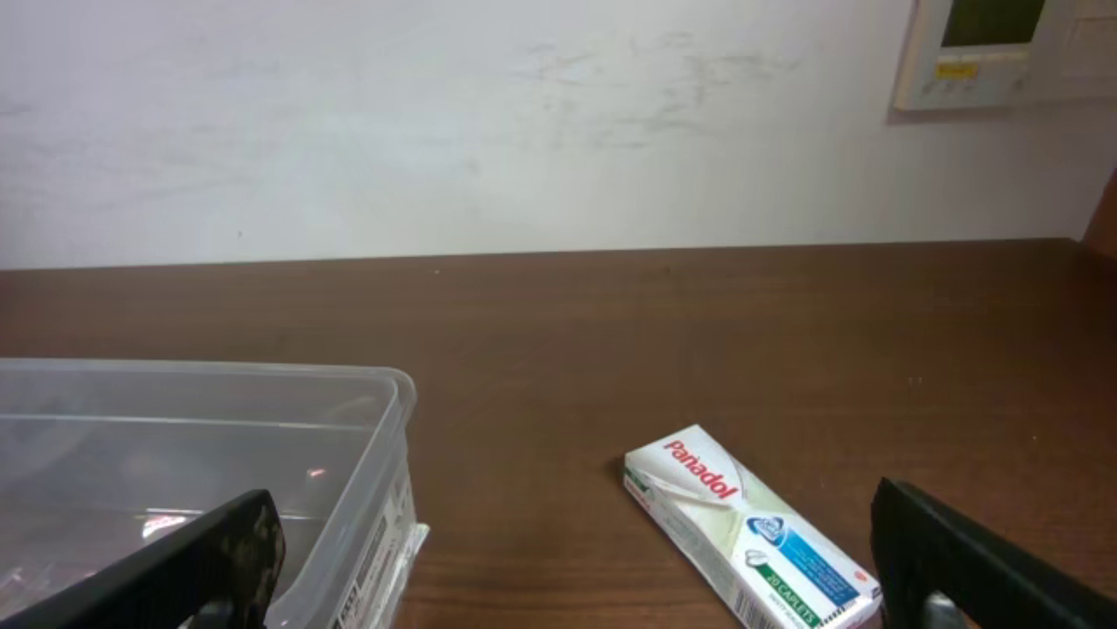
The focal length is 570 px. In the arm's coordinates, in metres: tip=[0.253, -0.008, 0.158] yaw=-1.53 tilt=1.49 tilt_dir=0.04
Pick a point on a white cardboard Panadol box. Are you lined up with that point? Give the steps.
White cardboard Panadol box: at (781, 575)
Spot straight below the gripper: below the image
Error right in the image ≈ 0.092 m
Error up in the image ≈ 0.088 m
Image right, in the arm's axes = (cos(yaw), sin(yaw)) = (cos(-1.53), sin(-1.53)) = (0.041, -0.999)
Image up, in the arm's axes = (-sin(yaw), cos(yaw)) = (0.999, 0.041)
Move = error right × image right + error up × image up = 0.092 × (0.041, -0.999) + 0.088 × (0.999, 0.041) = (0.092, -0.088) m
Target = tip + move = (0.253, -0.008) + (0.092, -0.088) = (0.345, -0.096) m
Distance to move = √(0.092² + (-0.088)²) = 0.127 m
Lined up (within 0.02 m)? 0.127 ≥ 0.02, so no
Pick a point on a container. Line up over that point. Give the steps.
Container: at (142, 439)
Spot straight below the gripper: below the image
Error right in the image ≈ -0.218 m
Error up in the image ≈ 0.156 m
Image right, in the arm's axes = (cos(yaw), sin(yaw)) = (cos(-1.53), sin(-1.53)) = (0.041, -0.999)
Image up, in the arm's axes = (-sin(yaw), cos(yaw)) = (0.999, 0.041)
Move = error right × image right + error up × image up = -0.218 × (0.041, -0.999) + 0.156 × (0.999, 0.041) = (0.147, 0.224) m
Target = tip + move = (0.253, -0.008) + (0.147, 0.224) = (0.400, 0.216) m
Distance to move = √(0.147² + 0.224²) = 0.268 m
Already lined up (within 0.02 m)? 0.268 ≥ 0.02, so no
